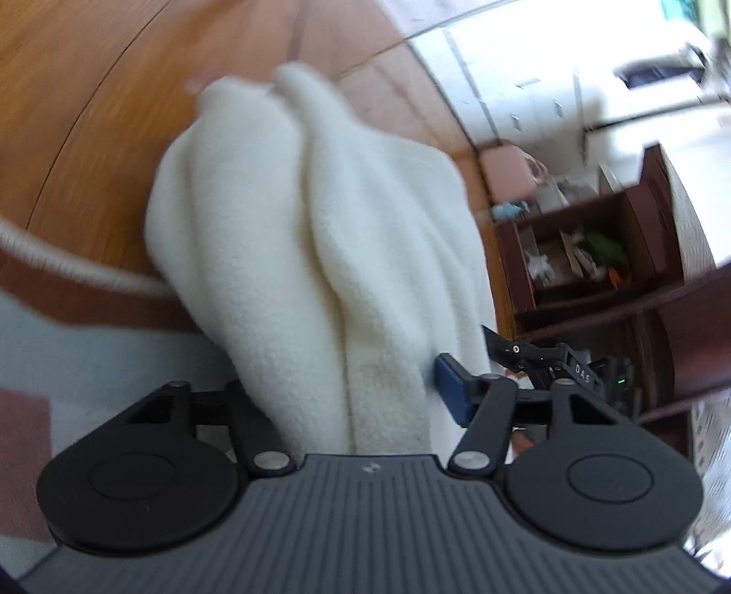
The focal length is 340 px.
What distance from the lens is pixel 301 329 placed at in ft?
0.326

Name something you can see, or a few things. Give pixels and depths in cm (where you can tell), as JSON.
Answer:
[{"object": "thick cream fleece garment", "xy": [320, 220], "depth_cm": 11.4}, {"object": "rug", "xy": [91, 347]}, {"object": "dark shelf", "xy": [594, 255]}]

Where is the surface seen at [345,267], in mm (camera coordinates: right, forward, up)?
(-9, 111, 9)

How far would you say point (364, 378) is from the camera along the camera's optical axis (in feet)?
0.345

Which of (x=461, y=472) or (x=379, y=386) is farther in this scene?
(x=379, y=386)

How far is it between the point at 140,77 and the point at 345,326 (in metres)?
0.223

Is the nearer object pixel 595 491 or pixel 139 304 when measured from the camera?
pixel 595 491

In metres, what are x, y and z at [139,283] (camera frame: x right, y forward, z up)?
(-0.122, 0.147, 0.006)

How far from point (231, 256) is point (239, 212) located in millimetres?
16

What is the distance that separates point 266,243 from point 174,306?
98 millimetres

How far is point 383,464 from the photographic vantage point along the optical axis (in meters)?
0.061

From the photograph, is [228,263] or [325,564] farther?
[228,263]

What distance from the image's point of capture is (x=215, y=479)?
5.2cm

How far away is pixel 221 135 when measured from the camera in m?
0.110

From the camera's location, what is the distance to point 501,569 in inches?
1.39

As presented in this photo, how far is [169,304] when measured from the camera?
6.30 inches

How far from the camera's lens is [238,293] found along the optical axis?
93mm

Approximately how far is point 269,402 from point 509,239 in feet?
4.037
